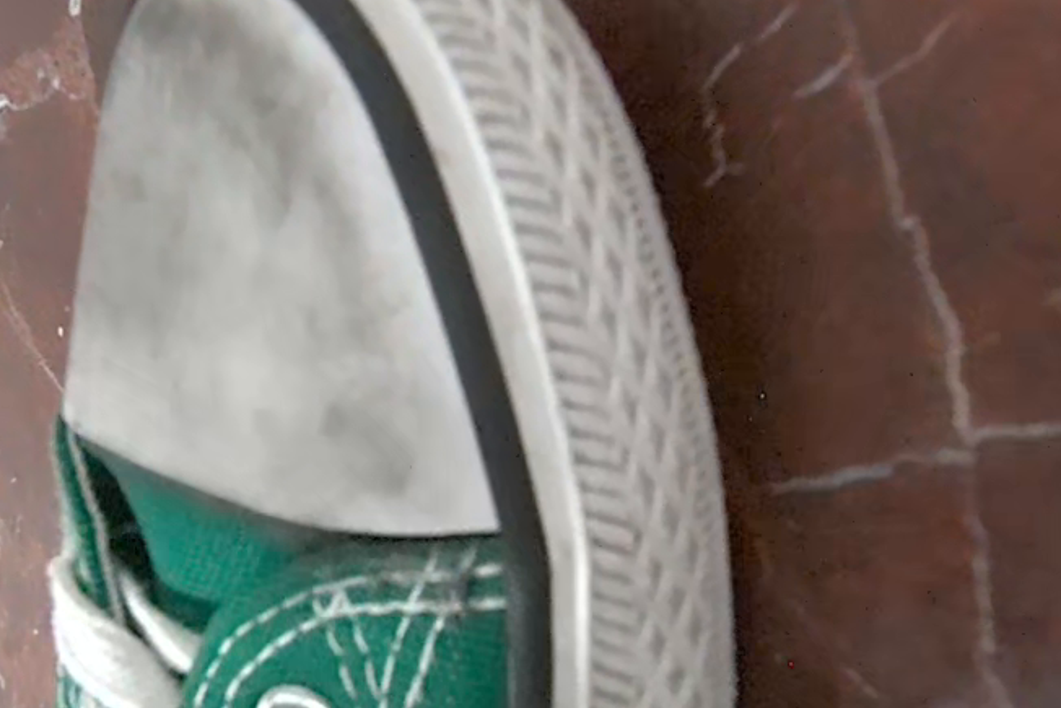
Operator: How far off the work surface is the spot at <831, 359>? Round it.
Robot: 0 inches
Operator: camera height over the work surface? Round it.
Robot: 4 inches
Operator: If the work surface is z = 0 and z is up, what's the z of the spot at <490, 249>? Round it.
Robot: 1 inch
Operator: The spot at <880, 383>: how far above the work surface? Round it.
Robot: 0 inches
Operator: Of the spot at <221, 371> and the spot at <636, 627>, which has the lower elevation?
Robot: the spot at <636, 627>
